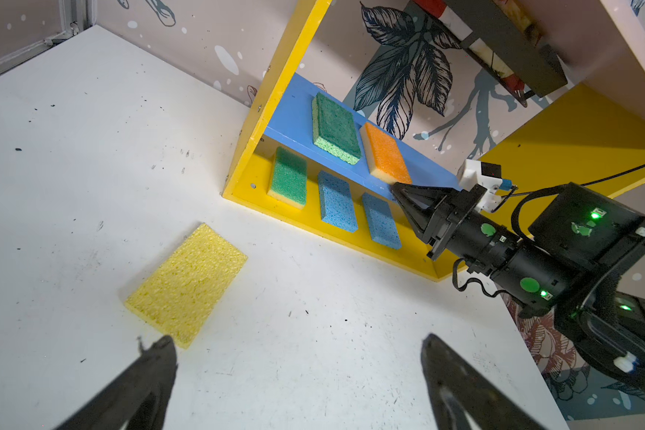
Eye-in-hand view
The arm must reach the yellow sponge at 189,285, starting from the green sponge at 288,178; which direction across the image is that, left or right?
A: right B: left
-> B: left
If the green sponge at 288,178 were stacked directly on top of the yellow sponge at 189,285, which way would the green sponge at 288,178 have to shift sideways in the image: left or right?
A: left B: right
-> A: left
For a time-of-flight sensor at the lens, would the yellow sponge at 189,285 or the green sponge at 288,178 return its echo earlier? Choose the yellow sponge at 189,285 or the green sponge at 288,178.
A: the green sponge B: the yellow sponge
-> B: the yellow sponge
